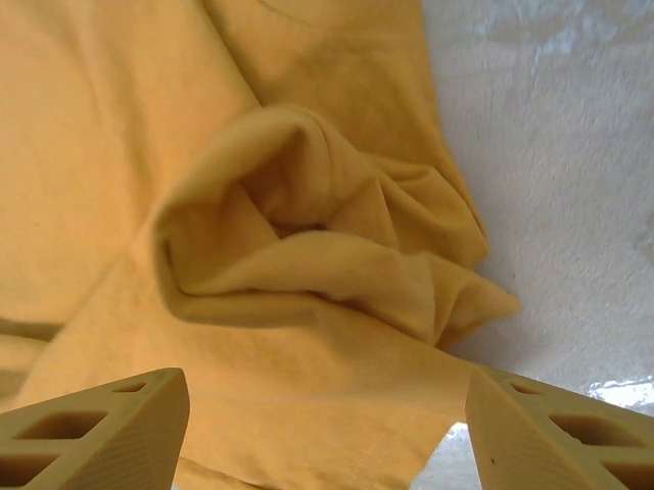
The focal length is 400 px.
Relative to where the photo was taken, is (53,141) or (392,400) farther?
(53,141)

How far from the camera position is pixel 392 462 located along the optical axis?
0.153 m

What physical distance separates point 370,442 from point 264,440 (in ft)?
0.135

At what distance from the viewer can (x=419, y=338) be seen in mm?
127

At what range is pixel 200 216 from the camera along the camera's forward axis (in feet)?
0.427

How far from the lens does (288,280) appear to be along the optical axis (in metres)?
0.121

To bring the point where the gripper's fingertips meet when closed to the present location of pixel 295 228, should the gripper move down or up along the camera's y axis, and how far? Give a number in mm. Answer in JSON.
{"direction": "up", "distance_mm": 39}

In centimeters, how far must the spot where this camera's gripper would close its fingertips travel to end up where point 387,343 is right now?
3.6

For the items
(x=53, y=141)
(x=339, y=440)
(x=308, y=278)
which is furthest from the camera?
(x=53, y=141)

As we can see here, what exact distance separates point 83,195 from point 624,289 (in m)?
0.226

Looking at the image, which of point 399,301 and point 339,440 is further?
point 339,440

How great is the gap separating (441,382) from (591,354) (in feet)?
0.169

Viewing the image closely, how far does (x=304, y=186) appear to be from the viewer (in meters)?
0.130

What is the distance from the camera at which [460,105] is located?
0.135 metres

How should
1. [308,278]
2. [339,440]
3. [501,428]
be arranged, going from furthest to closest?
1. [339,440]
2. [308,278]
3. [501,428]

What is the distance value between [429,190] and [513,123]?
0.112 ft

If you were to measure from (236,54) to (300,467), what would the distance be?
165mm

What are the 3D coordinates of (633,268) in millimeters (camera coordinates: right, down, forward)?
(96, 8, 124)

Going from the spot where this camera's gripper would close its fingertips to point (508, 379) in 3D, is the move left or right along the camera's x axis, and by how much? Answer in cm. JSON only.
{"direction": "right", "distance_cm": 3.8}

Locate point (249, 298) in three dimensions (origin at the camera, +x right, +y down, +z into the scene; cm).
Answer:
(-2.3, 1.8, 12.7)

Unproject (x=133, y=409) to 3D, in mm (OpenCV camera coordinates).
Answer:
(-34, 30, 72)

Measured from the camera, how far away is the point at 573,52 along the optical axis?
122 millimetres

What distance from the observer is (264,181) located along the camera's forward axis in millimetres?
133

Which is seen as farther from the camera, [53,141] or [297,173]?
[53,141]

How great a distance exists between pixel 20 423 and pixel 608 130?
0.161 meters

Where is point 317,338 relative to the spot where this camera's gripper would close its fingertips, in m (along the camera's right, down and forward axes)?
(-0.003, -0.005, 0.029)

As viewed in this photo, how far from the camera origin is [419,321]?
12.4cm
